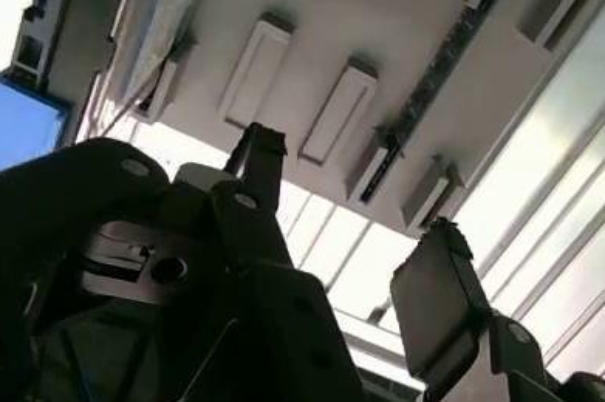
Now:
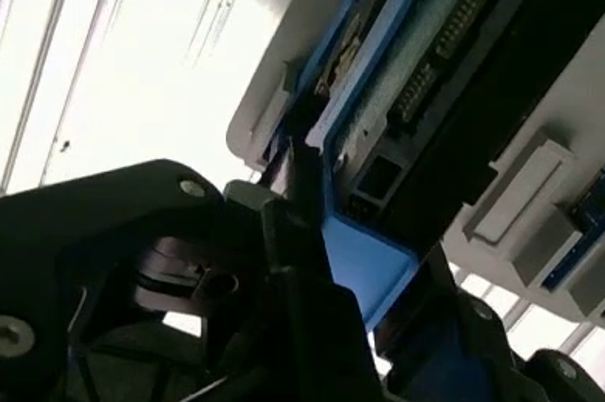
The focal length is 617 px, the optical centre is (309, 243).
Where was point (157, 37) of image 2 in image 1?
out of view
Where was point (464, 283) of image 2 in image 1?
[309, 204]
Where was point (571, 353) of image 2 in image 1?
hidden
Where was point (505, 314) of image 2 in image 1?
[350, 233]
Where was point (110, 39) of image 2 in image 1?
out of view
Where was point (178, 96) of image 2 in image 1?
hidden
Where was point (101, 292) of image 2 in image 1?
on the gripper
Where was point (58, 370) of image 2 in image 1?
on the gripper
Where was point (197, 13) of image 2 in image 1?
out of view
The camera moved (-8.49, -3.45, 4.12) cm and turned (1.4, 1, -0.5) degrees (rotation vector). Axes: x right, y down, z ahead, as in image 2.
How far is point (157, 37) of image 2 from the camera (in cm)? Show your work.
Match in image 1: out of view, so can't triangulate
Depth by eye ≈ 25.4 cm
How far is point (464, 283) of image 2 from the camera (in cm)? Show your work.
Match in image 1: (309, 204)
Lens distortion: small
With the camera's turn undone = (309, 204) rotated by (-1.4, -1, 0.5) degrees = (299, 219)
Shift in x = 299 − 464 = -165 px
Pixels from centre = 299 − 309 = -10 px
Depth = (focal length × move right − pixels from centre × move ahead) / shift = (617 × (-8.49) − (-10) × 4.12) / (-165) = (-5238.33 − (-41.2)) / (-165) = -5197.13 / (-165) = 31.5 cm
